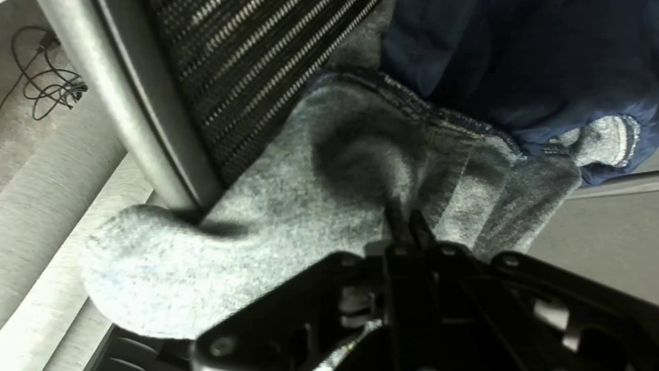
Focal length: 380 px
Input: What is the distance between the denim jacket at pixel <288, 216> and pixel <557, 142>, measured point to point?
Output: Somewhere around 212 millimetres.
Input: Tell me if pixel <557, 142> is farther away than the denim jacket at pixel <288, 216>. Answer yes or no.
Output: Yes.
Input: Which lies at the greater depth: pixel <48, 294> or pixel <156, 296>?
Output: Pixel <48, 294> sits farther back.
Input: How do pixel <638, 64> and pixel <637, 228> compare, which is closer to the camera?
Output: Pixel <638, 64> is the nearer one.
